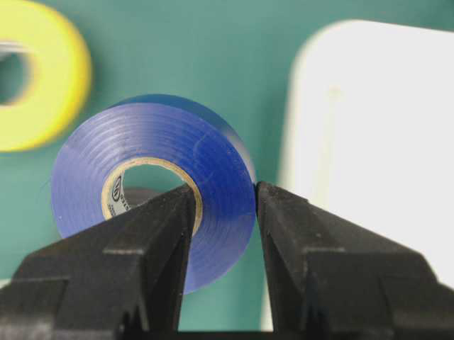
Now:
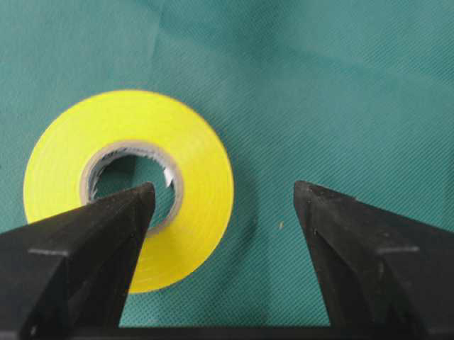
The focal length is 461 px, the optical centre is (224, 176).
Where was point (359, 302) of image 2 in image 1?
on the gripper
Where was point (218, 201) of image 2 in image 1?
[62, 72]
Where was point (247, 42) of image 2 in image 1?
out of view
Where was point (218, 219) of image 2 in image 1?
[64, 86]
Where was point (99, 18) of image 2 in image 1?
out of view
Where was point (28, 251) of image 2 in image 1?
on the gripper
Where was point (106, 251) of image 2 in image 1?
on the gripper
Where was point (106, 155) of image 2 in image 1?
moved
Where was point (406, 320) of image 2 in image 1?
on the gripper
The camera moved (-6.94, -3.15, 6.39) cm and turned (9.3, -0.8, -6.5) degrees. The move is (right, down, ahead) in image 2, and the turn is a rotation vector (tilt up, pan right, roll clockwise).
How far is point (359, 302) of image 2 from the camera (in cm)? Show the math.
Same point in image 1: it moves with the camera, so can't triangulate
Depth by eye ≈ 11.8 cm
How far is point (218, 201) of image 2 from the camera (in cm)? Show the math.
Same point in image 1: (62, 72)
Lens distortion: small
With the camera's turn undone = (62, 72) rotated by (-9.3, 0.8, 6.5) degrees = (81, 132)
Disparity in x = 81 - 218 = -137 px
Pixels from centre = 81 - 224 = -143 px
Depth = (focal length · move right - pixels from centre · move ahead) / disparity = (461 · (-6.94) - (-143) · 6.39) / (-137) = (-3199.34 - (-913.77)) / (-137) = -2285.57 / (-137) = 16.7 cm
